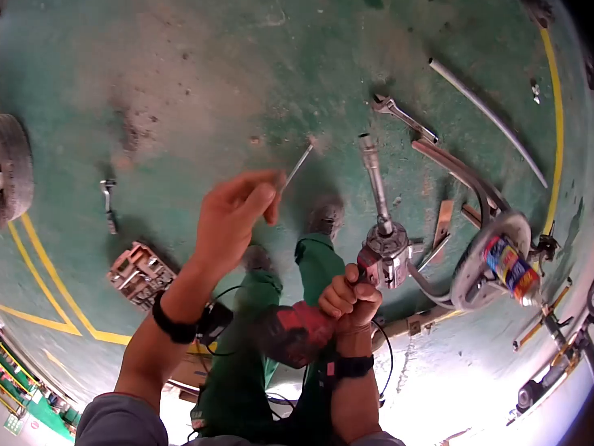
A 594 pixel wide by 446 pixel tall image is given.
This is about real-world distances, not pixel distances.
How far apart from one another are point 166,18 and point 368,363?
1058 millimetres

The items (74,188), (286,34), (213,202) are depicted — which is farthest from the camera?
(74,188)

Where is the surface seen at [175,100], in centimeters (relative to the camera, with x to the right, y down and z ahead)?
(-37.1, -39.2, 65.1)

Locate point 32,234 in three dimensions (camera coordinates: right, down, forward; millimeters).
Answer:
(-1470, 79, 795)

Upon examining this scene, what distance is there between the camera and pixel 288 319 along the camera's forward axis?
1.104 ft

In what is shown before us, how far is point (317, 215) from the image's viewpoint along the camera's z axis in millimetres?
814

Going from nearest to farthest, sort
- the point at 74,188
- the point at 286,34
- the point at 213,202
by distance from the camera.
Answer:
the point at 213,202, the point at 286,34, the point at 74,188

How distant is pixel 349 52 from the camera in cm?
62.0

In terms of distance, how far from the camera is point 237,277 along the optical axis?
978mm

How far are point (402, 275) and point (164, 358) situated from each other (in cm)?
37.8

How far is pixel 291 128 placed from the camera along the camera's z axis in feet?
2.38

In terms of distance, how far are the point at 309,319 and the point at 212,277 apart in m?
0.16

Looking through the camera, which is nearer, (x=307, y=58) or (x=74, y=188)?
(x=307, y=58)

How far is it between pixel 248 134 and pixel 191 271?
571 millimetres

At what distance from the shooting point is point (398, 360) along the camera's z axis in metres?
1.28

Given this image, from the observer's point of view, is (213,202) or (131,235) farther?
(131,235)

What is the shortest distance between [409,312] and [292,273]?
2.207 feet

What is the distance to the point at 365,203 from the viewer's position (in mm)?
847

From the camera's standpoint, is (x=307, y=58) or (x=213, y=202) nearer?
(x=213, y=202)

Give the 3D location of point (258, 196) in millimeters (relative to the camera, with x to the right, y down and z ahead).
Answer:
(-40, -28, 258)

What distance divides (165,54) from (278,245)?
0.78 metres

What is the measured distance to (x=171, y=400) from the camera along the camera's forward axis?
1.02 meters

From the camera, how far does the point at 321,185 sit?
2.609 feet
